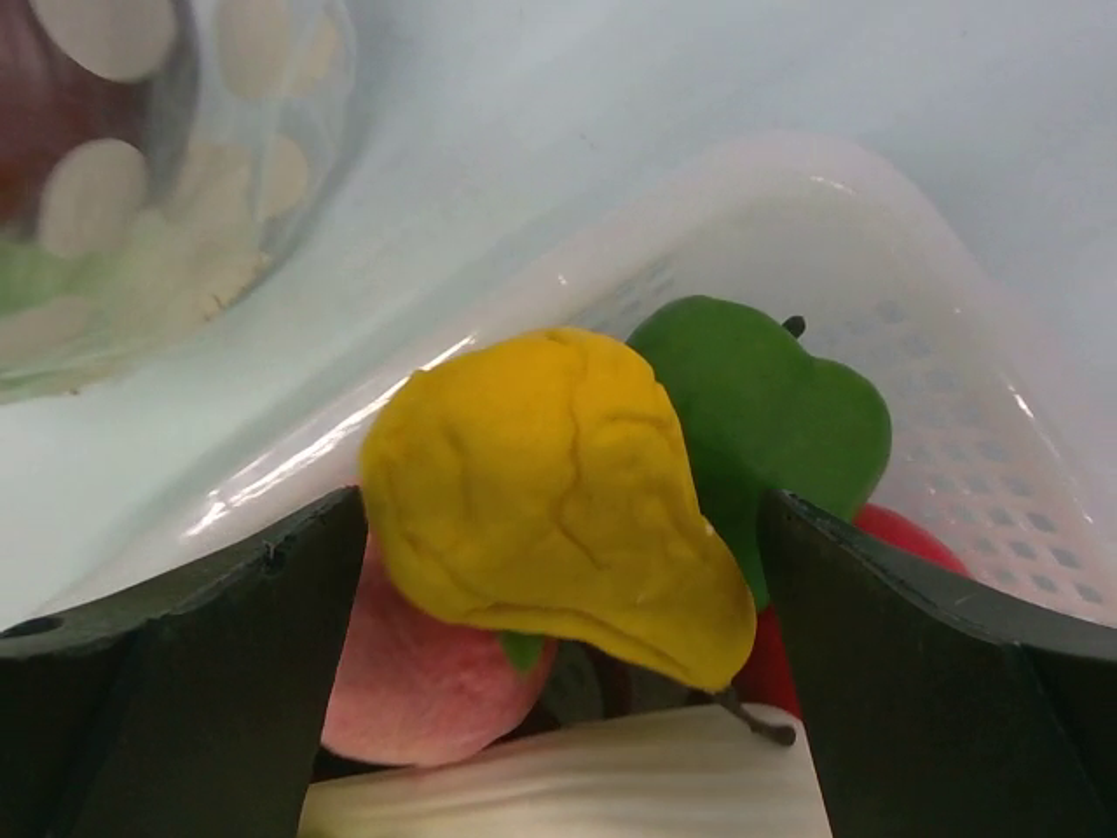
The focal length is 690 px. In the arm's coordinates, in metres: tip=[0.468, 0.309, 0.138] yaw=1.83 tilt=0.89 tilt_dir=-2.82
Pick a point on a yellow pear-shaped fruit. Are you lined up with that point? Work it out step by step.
Yellow pear-shaped fruit: at (550, 498)
Where the gripper would land if it went straight down: (557, 495)
Offset right in the picture ≈ 0.002 m
Offset up in the picture ≈ 0.003 m
Picture right, in the arm's axes = (cos(yaw), sin(yaw)) = (cos(1.83), sin(1.83)) = (-0.256, 0.967)
Picture up, in the arm's axes = (-sin(yaw), cos(yaw)) = (-0.967, -0.256)
Move = offset right × picture right + offset up × picture up = 0.002 × (-0.256, 0.967) + 0.003 × (-0.967, -0.256) = (-0.003, 0.001) m
Target = tip + move = (0.468, 0.309) + (-0.003, 0.001) = (0.465, 0.310) m
Distance to move = √((-0.003)² + 0.001²) = 0.003 m
Lined up (within 0.02 m)? 0.003 < 0.02, so yes
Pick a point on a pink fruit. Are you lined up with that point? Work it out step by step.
Pink fruit: at (437, 681)
Where the gripper would land if it went straight down: (557, 495)
Offset right in the picture ≈ -0.027 m
Offset up in the picture ≈ -0.043 m
Picture right, in the arm's axes = (cos(yaw), sin(yaw)) = (cos(1.83), sin(1.83)) = (-0.256, 0.967)
Picture up, in the arm's axes = (-sin(yaw), cos(yaw)) = (-0.967, -0.256)
Move = offset right × picture right + offset up × picture up = -0.027 × (-0.256, 0.967) + (-0.043) × (-0.967, -0.256) = (0.048, -0.015) m
Target = tip + move = (0.468, 0.309) + (0.048, -0.015) = (0.516, 0.294) m
Distance to move = √(0.048² + (-0.015)²) = 0.050 m
Lined up (within 0.02 m)? 0.050 ≥ 0.02, so no
